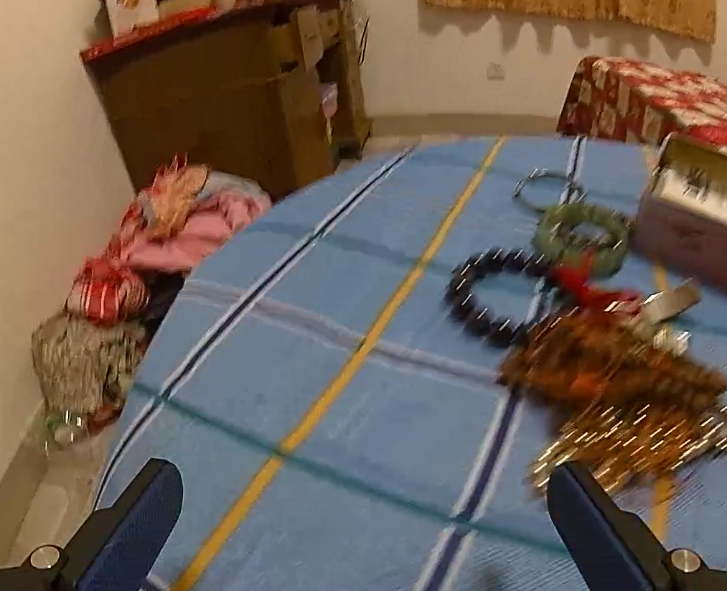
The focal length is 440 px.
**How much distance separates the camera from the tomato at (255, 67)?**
This image doesn't seem to have a tomato in it.

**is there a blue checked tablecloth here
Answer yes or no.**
Yes.

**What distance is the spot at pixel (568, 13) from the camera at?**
Looks like 1583 mm.

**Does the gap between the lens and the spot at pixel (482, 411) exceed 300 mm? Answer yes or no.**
No.

